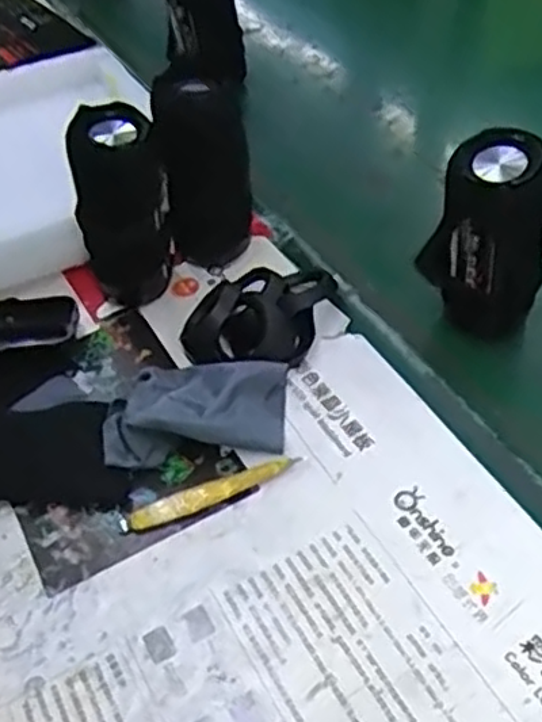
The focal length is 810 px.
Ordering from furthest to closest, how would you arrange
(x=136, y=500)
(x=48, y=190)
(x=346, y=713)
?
(x=48, y=190)
(x=136, y=500)
(x=346, y=713)

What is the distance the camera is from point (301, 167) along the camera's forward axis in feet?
3.632

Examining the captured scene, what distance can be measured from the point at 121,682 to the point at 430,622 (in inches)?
6.91

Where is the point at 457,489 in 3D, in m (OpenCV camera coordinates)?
(0.116, 0.081, 0.506)

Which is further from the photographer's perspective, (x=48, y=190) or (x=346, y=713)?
(x=48, y=190)

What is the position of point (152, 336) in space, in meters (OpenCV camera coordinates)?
(-0.091, -0.019, 0.619)

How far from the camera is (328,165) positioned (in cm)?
117.3

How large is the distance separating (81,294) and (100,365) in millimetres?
83

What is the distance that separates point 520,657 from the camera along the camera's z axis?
16.98 inches

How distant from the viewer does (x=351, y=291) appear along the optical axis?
622mm

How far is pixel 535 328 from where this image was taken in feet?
2.036

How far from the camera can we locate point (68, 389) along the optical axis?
23.33 inches

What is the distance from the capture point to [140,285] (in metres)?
0.641

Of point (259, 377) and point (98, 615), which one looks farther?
point (259, 377)

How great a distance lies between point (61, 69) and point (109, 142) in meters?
0.428

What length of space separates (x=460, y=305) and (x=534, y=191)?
10.5cm

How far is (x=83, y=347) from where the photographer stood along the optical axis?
628 millimetres

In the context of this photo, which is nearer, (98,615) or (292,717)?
(292,717)

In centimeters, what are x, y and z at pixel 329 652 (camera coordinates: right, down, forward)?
(3.3, 16.1, 44.4)

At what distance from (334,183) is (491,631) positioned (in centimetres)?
80.7

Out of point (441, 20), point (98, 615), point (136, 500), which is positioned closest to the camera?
point (98, 615)

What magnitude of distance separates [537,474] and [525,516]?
3.3 centimetres

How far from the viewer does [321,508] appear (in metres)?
0.505
